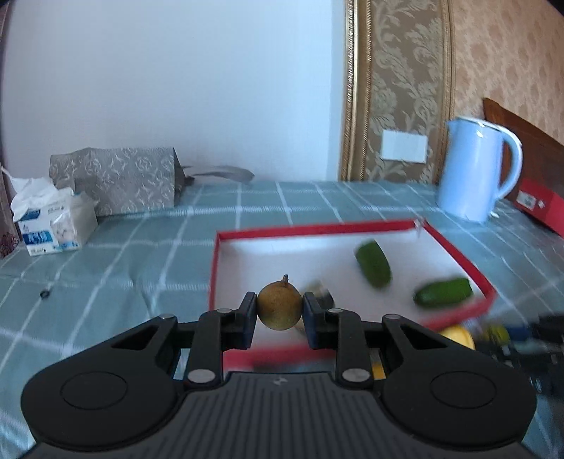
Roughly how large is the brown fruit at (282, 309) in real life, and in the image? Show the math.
Real size ≈ 2.5 cm
Edge pixels: (267, 285), (292, 326)
Size in pixels = √((292 - 267)² + (326 - 285)²) = 48 px
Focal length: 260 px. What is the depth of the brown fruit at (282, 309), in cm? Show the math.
Distance = focal length × real size / size in pixels = 260 × 2.5 / 48 = 13.5 cm
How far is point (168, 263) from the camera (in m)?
0.327
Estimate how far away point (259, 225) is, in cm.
43.1
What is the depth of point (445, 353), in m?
0.062
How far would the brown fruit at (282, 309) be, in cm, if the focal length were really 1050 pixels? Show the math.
Distance = focal length × real size / size in pixels = 1050 × 2.5 / 48 = 54.7 cm
